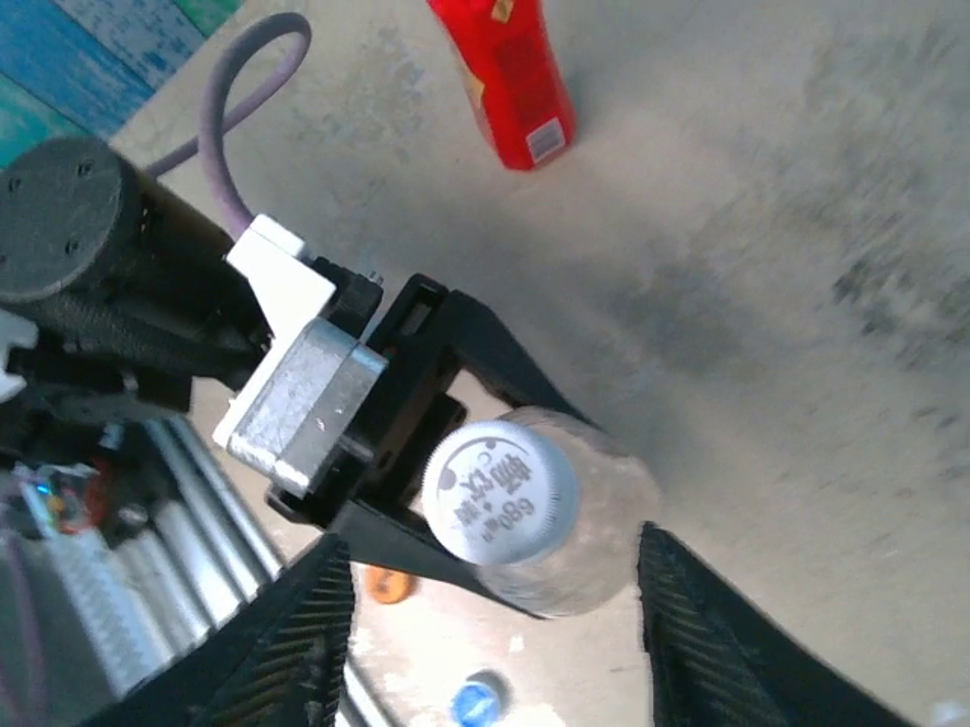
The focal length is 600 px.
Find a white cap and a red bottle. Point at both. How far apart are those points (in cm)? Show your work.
White cap: pixel (500, 496), depth ≈ 12.1 cm
Red bottle: pixel (513, 82), depth ≈ 35.4 cm
Offset in the image plane ≈ 19.4 cm
Depth offset = 35.4 − 12.1 = 23.3 cm
Total distance = √(offset in the image plane² + depth offset²) = √(19.4² + 23.3²) = 30.3 cm
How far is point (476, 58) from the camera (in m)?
0.333
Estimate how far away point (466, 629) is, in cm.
36.7
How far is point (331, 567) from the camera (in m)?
0.081
